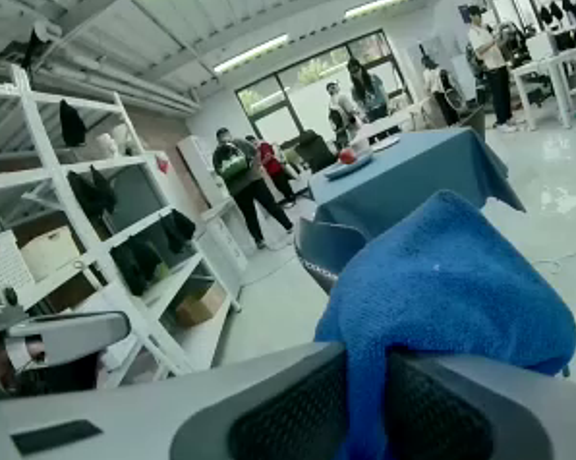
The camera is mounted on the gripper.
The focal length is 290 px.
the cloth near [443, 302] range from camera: 96 millimeters.
